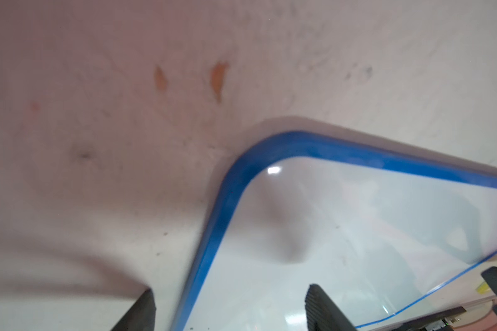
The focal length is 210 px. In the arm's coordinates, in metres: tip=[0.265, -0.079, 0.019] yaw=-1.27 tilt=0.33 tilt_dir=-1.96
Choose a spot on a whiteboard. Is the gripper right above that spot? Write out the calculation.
Whiteboard: at (375, 223)
Spot straight below the gripper: (219, 281)
Offset right in the picture: about 0.077 m
Offset up in the picture: about 0.020 m
Picture right, in the arm's axes = (cos(yaw), sin(yaw)) = (cos(-1.27), sin(-1.27)) = (0.296, -0.955)
Picture up, in the arm's axes = (-sin(yaw), cos(yaw)) = (0.955, 0.296)
Move = offset right * picture right + offset up * picture up = 0.077 * (0.296, -0.955) + 0.020 * (0.955, 0.296) = (0.042, -0.068) m
Target = tip + move = (0.265, -0.079) + (0.042, -0.068) = (0.307, -0.147) m
Distance to move = sqrt(0.042^2 + (-0.068)^2) = 0.080 m
Lined up (within 0.02 m)? 0.080 >= 0.02, so no
